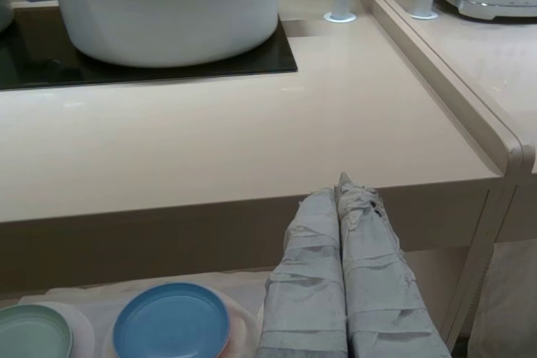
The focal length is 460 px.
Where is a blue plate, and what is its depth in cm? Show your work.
Position in the image: (170, 332)
Edges: (113, 331), (228, 331)
Size in pixels = 228 − 113 = 115 px
Physical size ≈ 19.2 cm
Depth = focal length × physical size / size in pixels = 460 × 19.2 / 115 = 76.8 cm
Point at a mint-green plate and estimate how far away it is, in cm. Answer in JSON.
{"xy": [6, 357], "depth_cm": 74.1}
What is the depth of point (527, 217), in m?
0.473
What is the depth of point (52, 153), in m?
0.462
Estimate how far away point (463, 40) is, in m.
0.707
